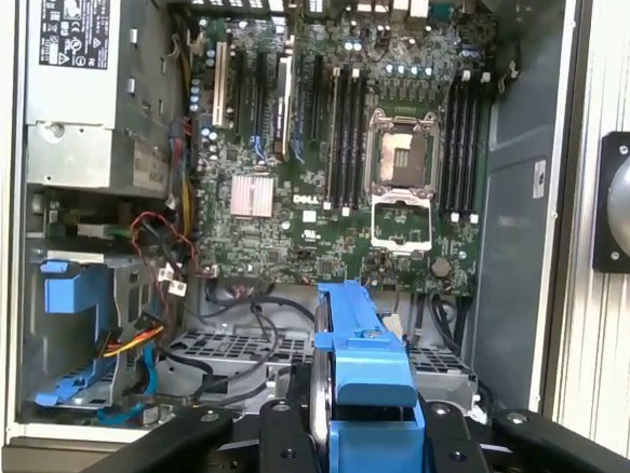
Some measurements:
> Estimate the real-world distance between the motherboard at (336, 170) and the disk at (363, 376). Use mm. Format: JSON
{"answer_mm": 373}
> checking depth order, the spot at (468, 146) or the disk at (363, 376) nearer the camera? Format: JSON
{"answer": "disk at (363, 376)"}
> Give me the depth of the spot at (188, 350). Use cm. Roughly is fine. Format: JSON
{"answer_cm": 41}
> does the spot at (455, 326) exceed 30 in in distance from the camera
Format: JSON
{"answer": false}
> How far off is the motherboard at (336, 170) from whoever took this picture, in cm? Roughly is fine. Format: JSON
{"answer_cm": 45}
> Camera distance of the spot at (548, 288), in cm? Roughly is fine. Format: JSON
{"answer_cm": 32}
